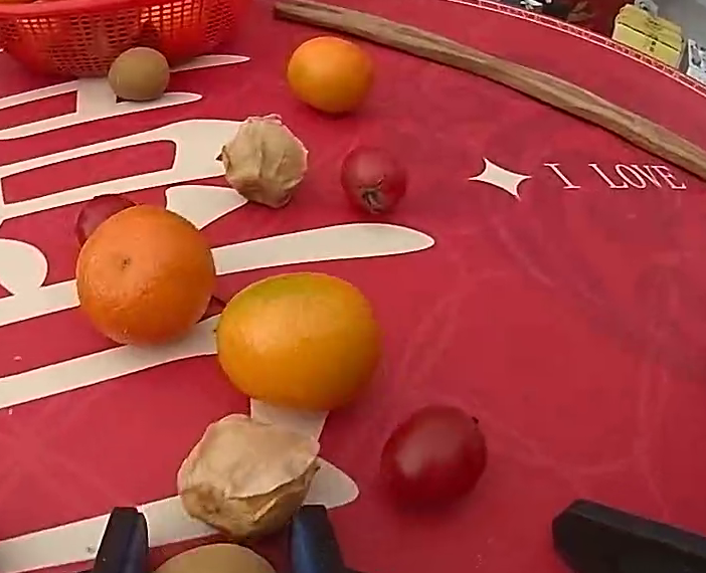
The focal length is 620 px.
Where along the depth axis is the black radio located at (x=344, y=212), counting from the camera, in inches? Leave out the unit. Can't see any black radio.
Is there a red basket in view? Yes.
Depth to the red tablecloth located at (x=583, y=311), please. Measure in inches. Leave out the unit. 7.6
